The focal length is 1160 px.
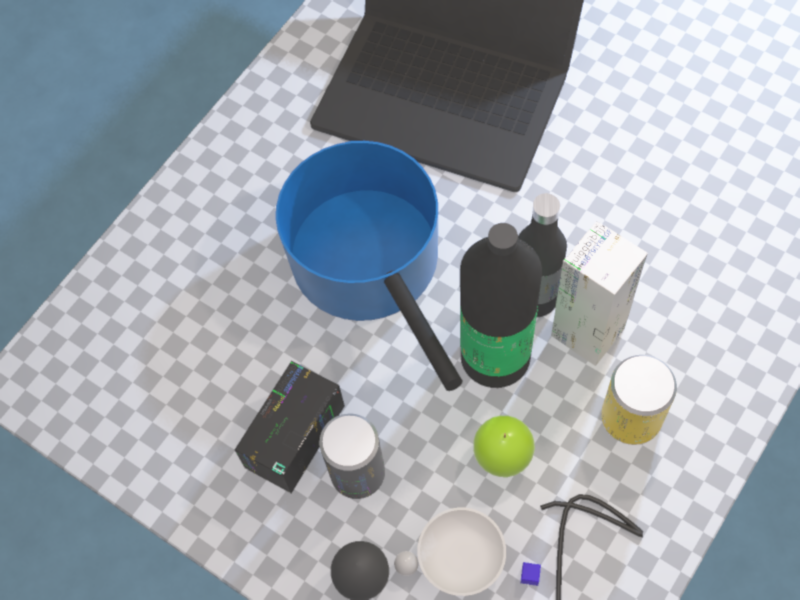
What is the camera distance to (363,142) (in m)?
1.461

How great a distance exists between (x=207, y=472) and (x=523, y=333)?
42.1cm

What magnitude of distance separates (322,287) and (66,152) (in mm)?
1128

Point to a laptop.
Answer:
(454, 82)

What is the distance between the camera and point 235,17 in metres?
2.466

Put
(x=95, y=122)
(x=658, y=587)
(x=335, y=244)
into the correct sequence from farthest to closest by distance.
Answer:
(x=95, y=122)
(x=335, y=244)
(x=658, y=587)

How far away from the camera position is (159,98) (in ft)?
7.824

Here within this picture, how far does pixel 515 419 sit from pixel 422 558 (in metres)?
0.192

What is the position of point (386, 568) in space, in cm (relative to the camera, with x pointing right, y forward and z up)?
(-1.5, 129.7, -30.0)

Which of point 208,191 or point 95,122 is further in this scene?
point 95,122

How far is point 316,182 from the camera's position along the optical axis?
1.506 metres

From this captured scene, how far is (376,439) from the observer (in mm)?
1285

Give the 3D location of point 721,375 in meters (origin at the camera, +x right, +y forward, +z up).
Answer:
(0.394, 1.425, -0.093)

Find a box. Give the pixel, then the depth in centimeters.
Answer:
(596, 292), 128.0 centimeters

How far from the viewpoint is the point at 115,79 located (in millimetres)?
2411

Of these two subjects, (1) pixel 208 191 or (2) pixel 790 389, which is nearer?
(2) pixel 790 389

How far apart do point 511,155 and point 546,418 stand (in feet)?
1.218

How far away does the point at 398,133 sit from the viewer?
158.7 cm

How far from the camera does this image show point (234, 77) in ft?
7.868
